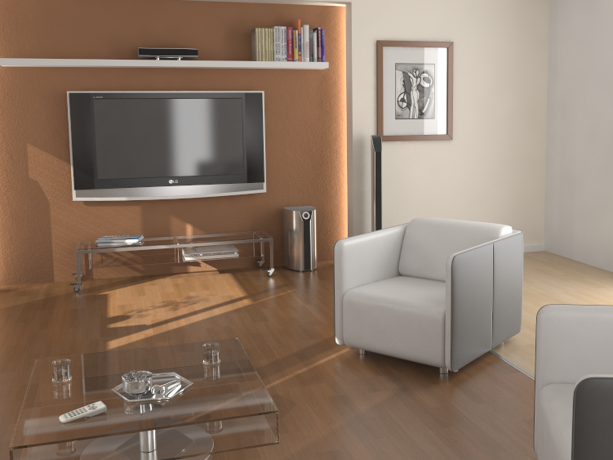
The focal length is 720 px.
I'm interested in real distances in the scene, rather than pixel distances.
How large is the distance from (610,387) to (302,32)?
15.8 feet

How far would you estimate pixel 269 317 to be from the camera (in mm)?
4947

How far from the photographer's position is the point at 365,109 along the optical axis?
6325 mm

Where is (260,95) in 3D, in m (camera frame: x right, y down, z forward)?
(-0.39, -1.16, 6.23)

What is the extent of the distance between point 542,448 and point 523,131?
4731 millimetres

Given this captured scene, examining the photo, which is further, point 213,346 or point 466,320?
point 466,320

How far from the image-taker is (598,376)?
1948 mm

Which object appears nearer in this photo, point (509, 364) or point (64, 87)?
point (509, 364)

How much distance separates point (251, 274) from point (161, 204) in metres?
0.98

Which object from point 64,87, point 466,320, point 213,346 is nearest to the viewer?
point 213,346

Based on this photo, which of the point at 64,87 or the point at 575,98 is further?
the point at 575,98

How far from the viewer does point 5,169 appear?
590 cm

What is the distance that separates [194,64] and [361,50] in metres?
1.44

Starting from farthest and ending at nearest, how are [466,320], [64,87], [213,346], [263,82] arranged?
[263,82] → [64,87] → [466,320] → [213,346]

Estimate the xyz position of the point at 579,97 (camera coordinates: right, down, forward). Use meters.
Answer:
(2.44, -1.18, 6.29)

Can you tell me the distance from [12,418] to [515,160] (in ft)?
16.3

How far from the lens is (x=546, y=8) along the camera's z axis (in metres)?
6.63

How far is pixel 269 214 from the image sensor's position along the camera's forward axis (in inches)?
256

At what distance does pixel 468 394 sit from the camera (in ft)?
11.6

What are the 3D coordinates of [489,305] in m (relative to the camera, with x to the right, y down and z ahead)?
(1.00, 0.42, 3.94)

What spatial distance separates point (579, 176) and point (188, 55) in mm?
3580

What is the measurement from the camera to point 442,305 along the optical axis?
373 cm

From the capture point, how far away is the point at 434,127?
6510 millimetres
